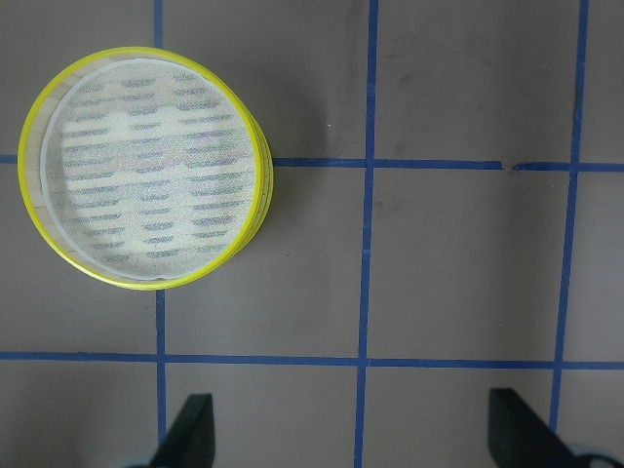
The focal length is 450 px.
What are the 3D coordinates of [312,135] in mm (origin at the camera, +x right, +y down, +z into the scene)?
(-6, -110, 516)

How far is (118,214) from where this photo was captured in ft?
1.443

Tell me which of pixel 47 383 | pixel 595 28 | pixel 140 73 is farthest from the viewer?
pixel 47 383

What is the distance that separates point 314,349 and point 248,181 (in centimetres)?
22.8

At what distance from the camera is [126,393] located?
0.551 m

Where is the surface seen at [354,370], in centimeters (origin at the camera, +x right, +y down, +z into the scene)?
(4.4, 17.0, 54.6)

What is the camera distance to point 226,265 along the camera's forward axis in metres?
0.533

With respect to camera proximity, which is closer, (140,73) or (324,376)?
(140,73)

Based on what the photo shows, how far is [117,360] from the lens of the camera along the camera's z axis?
0.547 m

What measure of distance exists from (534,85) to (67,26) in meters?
0.531

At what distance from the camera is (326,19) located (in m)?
0.502

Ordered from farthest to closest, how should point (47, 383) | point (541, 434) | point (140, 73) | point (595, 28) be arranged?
1. point (47, 383)
2. point (595, 28)
3. point (140, 73)
4. point (541, 434)

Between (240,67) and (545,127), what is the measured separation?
0.353m

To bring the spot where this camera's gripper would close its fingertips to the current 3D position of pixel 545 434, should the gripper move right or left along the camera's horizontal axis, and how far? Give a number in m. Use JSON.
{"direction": "right", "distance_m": 0.048}

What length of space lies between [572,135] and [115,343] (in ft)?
1.938

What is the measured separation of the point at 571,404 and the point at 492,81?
1.312ft

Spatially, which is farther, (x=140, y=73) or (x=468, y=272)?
(x=468, y=272)

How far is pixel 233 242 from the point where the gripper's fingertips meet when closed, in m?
0.263

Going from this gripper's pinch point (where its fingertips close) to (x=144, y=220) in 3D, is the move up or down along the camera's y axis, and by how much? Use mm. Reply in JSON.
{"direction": "up", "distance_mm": 70}

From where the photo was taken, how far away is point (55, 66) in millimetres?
510

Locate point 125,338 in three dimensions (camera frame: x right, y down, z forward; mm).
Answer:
(-233, 130, 543)

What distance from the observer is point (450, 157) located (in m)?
0.518

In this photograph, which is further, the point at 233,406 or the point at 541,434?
the point at 233,406

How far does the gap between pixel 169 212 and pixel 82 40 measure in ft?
0.789

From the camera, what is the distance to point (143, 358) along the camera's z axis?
0.546 m

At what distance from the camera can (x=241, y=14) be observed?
502 mm

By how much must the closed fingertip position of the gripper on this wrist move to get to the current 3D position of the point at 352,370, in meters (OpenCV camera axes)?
(0.031, 0.108, 0.386)
